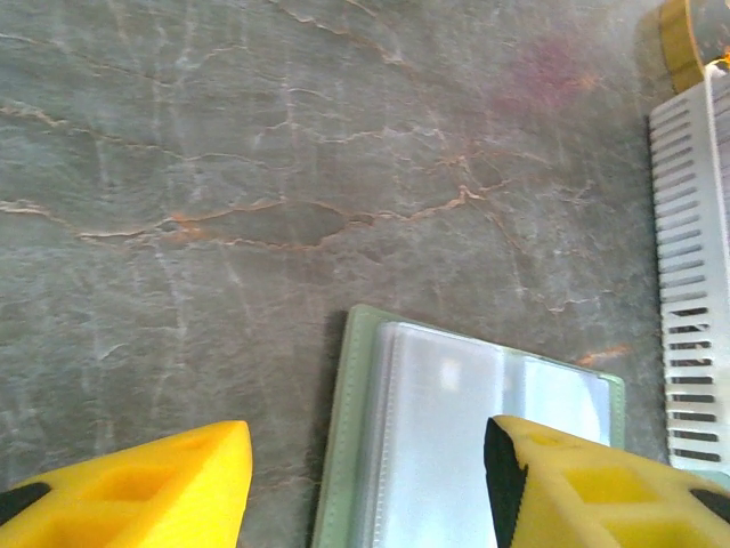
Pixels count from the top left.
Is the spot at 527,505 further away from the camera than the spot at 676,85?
No.
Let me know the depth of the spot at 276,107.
Approx. 16.2 cm.
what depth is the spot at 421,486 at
Approx. 14.8 cm.
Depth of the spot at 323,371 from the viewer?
Approx. 15.0 cm.
